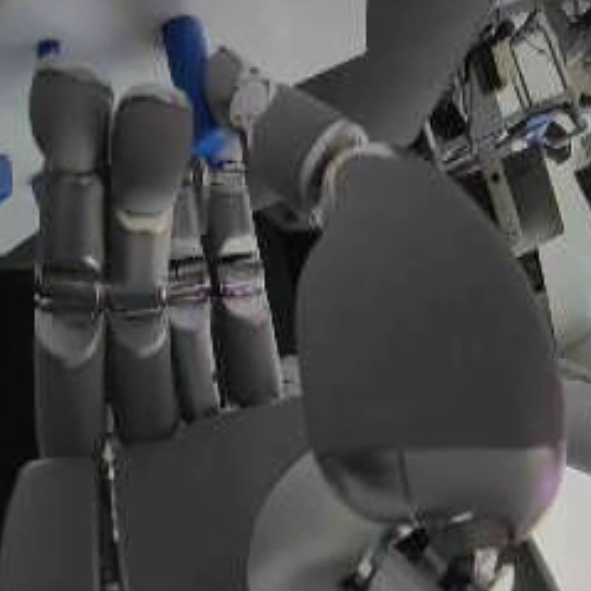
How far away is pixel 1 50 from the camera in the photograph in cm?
7.3

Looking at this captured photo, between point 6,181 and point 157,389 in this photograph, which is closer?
point 157,389

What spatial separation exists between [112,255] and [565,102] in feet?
4.499

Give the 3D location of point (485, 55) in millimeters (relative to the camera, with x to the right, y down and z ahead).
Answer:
(775, -719, 1034)

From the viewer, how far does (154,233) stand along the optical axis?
0.076 metres

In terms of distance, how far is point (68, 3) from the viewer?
0.073 meters

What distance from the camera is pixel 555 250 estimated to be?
2438 mm

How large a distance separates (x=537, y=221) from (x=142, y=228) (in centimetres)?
135.6

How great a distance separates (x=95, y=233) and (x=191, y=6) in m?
0.086

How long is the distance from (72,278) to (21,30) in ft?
0.256

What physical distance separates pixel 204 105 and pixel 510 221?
3.821ft

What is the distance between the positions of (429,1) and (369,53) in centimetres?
5.3

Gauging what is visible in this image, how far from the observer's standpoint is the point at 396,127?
1.351ft

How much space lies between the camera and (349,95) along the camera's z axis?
0.259m

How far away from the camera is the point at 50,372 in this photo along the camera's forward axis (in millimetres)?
68

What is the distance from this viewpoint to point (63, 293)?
0.066 meters

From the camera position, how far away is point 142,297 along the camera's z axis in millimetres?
79

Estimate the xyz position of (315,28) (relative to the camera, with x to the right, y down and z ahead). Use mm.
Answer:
(12, -112, 149)

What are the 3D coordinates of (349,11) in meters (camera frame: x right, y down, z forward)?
(0.031, -0.118, 0.145)
